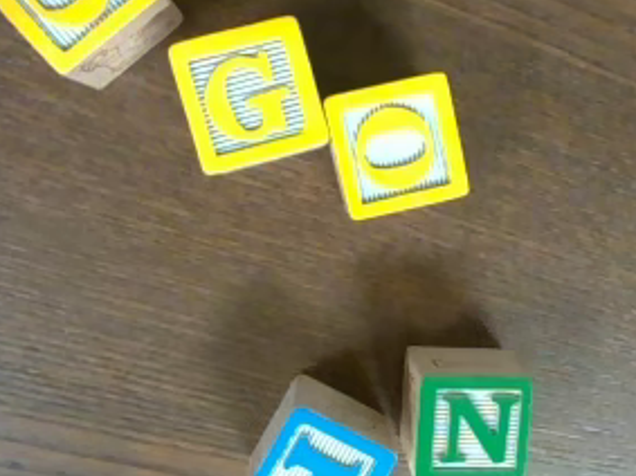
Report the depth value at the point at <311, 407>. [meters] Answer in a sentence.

The point at <311, 407> appears at a camera distance of 0.185 meters.

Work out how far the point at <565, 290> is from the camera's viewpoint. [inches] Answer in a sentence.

The distance between the lens and the point at <565, 290> is 8.3 inches.

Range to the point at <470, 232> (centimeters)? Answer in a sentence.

Relative to the camera, the point at <470, 232> sits at a depth of 20.9 centimeters.

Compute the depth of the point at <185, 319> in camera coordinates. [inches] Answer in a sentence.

In this image, the depth of the point at <185, 319> is roughly 8.3 inches.

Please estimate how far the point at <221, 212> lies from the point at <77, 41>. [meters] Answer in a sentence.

Measured point to point, the point at <221, 212> and the point at <77, 41> are 0.057 meters apart.

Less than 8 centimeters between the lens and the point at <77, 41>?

No

